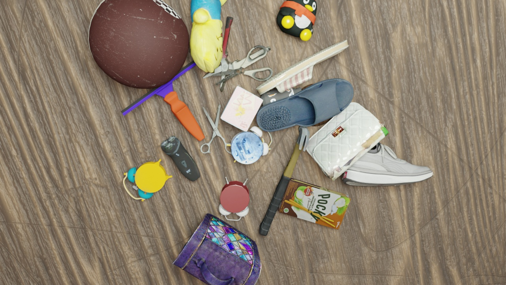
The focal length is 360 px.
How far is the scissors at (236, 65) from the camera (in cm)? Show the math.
Edges: (229, 16), (204, 78)
Actual size across the view ≈ 17.8 cm
Size in the image = √((229 - 204)² + (78 - 16)²) = 67 px
Depth = focal length · actual size / size in the image = 360 · 17.8 / 67 = 95.6 cm
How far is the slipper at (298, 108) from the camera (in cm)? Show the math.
Edges: (260, 128), (353, 88)
Actual size across the view ≈ 25.9 cm
Size in the image = √((353 - 260)² + (128 - 88)²) = 101 px
Depth = focal length · actual size / size in the image = 360 · 25.9 / 101 = 92.3 cm
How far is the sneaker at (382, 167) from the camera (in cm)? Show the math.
Edges: (342, 175), (433, 173)
Actual size across the view ≈ 25.2 cm
Size in the image = √((433 - 342)² + (175 - 173)²) = 91 px
Depth = focal length · actual size / size in the image = 360 · 25.2 / 91 = 99.7 cm
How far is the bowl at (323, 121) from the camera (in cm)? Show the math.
Edges: (309, 84), (322, 124)
Actual size across the view ≈ 11.6 cm
Size in the image = √((322 - 309)² + (124 - 84)²) = 42 px
Depth = focal length · actual size / size in the image = 360 · 11.6 / 42 = 99.4 cm
